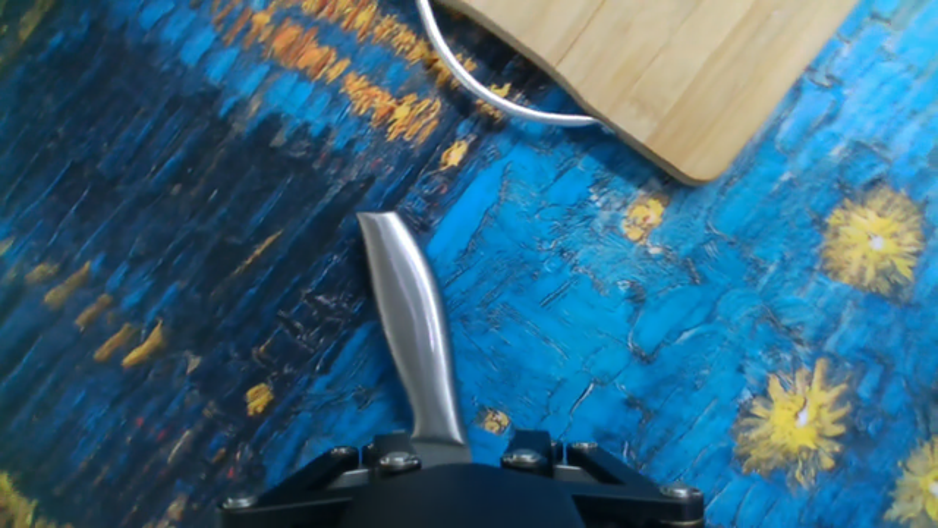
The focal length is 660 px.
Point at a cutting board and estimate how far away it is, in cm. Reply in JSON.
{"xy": [682, 68], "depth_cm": 31.2}
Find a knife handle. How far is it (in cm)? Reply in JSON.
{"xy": [412, 310], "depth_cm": 31.5}
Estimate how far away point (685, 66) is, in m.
0.31
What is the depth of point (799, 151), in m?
0.32
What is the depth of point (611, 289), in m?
0.33
